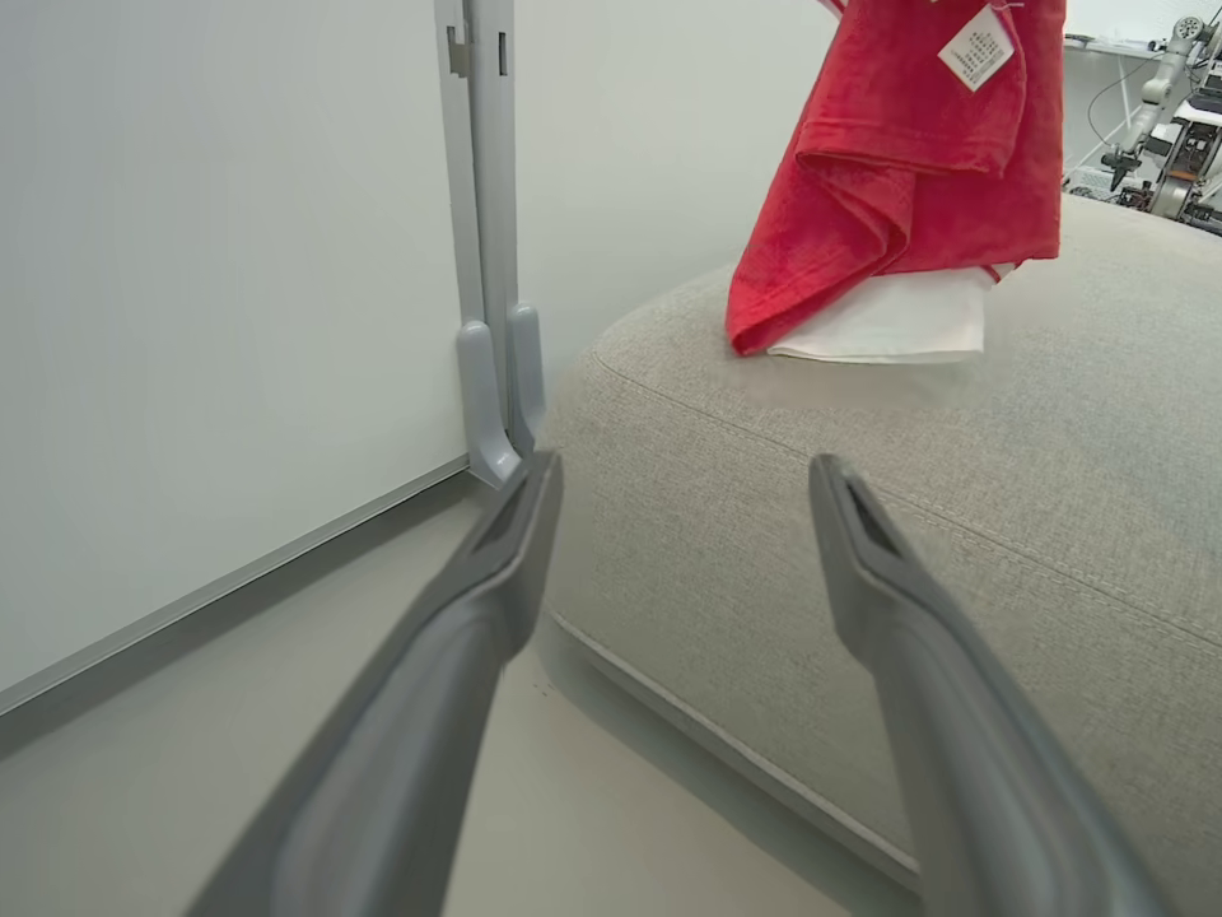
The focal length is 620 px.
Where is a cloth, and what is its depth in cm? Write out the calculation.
Pixel: (917, 182)
Endpoints: (778, 174), (1059, 181)
Size in pixels = sqrt((1059 - 778)**2 + (181 - 174)**2) = 281 px
True size ~ 15.8 cm
Distance = focal length * true size / size in pixels = 620 * 15.8 / 281 = 34.9 cm
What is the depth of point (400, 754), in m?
0.062
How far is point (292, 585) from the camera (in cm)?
66.0
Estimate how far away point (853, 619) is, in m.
0.096
